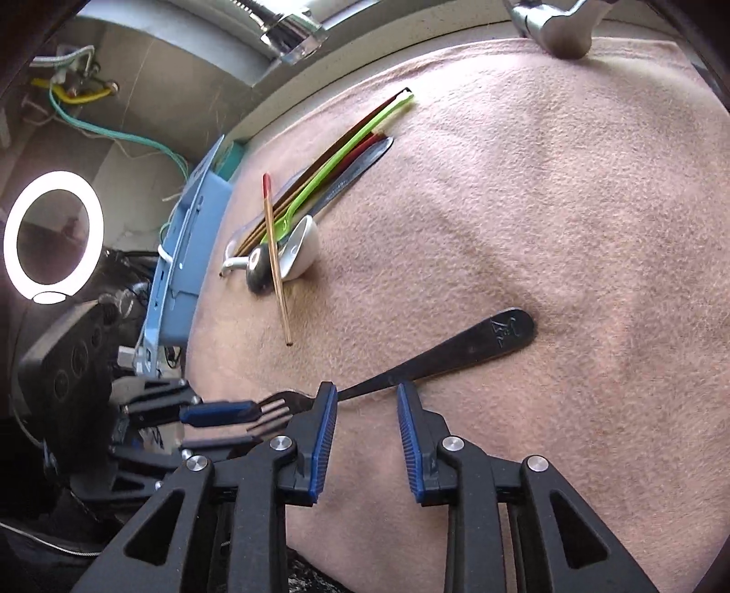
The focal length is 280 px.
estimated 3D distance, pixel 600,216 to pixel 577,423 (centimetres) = 8.2
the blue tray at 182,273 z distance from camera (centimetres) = 30.3
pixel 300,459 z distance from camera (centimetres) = 7.4
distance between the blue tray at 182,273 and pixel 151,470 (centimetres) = 26.9
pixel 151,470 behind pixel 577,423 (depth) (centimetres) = 3.2
